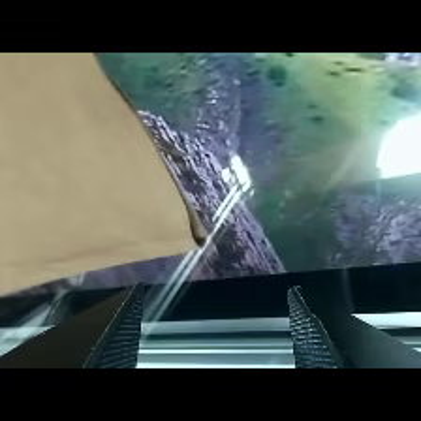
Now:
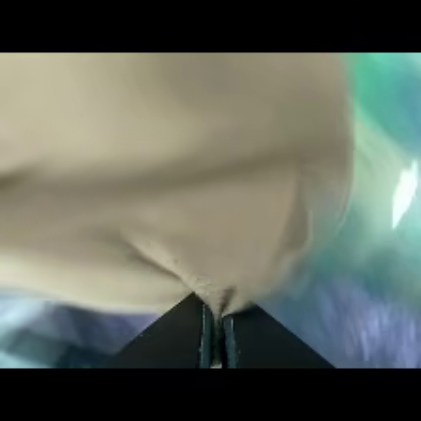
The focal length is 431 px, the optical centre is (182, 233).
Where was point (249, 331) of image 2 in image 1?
on the gripper
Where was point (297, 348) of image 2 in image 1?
on the gripper
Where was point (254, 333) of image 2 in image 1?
on the gripper
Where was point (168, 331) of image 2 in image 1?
on the gripper
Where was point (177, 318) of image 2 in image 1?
on the gripper
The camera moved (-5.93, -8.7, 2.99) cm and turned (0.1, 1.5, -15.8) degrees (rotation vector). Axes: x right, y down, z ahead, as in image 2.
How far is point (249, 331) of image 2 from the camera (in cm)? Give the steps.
Same point in image 1: it moves with the camera, so can't triangulate
Depth ~ 12.1 cm
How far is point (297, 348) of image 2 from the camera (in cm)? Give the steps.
Same point in image 1: it moves with the camera, so can't triangulate
Depth ~ 11.0 cm
